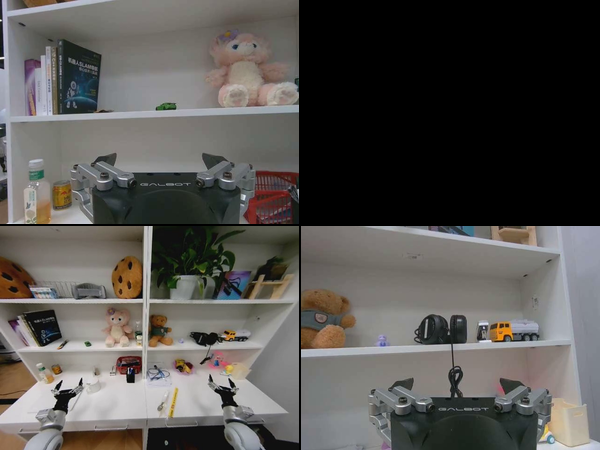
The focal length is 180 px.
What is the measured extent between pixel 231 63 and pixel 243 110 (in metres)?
0.202

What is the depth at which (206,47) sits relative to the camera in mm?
702

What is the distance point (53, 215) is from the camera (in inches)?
24.76

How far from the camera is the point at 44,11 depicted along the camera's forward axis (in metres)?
0.570

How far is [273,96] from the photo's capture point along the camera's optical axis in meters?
0.474

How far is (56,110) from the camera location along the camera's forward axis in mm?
621

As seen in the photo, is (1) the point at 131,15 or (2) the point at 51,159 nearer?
(1) the point at 131,15

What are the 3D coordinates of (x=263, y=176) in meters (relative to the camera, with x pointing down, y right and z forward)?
(0.226, 0.411, 0.663)

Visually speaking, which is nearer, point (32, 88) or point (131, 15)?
point (131, 15)

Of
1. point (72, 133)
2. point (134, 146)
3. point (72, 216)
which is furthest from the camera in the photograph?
point (72, 133)

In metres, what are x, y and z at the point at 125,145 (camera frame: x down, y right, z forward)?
(0.132, -0.103, 0.771)

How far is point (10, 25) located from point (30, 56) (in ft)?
0.359

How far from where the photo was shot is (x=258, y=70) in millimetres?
564

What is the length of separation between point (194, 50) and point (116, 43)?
326 millimetres

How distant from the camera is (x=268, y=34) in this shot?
2.174 feet

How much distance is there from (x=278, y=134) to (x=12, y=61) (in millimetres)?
959

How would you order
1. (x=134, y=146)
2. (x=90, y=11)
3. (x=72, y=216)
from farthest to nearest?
(x=134, y=146)
(x=72, y=216)
(x=90, y=11)

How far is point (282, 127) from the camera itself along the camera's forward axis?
0.659 metres

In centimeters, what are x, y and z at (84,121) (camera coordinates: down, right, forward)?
(3.1, -28.6, 80.6)

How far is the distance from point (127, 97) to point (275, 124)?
0.567 metres

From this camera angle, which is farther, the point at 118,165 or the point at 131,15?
the point at 118,165

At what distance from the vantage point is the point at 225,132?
695 mm

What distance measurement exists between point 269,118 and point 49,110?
78.1 cm
